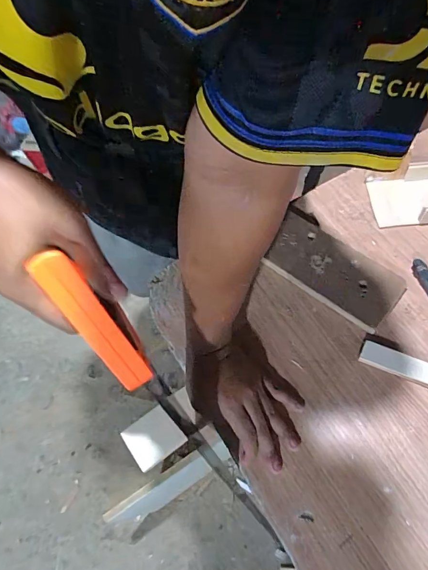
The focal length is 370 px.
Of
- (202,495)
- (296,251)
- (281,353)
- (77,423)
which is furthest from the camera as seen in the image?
(77,423)

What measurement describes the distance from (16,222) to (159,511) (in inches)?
41.84

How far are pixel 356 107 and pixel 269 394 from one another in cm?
33.8

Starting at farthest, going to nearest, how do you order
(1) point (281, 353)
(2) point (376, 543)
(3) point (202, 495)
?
(3) point (202, 495) → (1) point (281, 353) → (2) point (376, 543)

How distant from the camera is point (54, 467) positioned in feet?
3.85

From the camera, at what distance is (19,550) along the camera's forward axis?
107.9 cm

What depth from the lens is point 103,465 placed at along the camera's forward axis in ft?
3.79

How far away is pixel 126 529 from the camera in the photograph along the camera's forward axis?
1.05m

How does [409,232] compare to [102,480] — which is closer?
[409,232]

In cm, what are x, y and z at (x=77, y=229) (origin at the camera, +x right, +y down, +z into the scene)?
(-8.5, -3.4, 26.3)

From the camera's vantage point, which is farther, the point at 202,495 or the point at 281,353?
the point at 202,495

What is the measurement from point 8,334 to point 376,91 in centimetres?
146.4

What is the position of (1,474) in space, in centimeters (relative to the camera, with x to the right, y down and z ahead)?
(-61.5, 57.4, 119.2)

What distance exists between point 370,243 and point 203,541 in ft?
3.09

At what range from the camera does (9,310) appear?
4.744ft

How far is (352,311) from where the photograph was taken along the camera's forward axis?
0.47 metres

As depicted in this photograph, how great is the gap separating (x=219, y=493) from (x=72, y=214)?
103.5 cm

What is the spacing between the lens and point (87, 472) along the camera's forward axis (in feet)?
3.78

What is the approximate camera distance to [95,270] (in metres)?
0.27

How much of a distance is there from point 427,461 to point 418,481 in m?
0.03

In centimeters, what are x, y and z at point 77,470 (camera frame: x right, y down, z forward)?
(-39.4, 56.3, 115.8)

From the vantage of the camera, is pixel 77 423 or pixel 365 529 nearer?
pixel 365 529

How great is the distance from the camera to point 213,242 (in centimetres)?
31.5
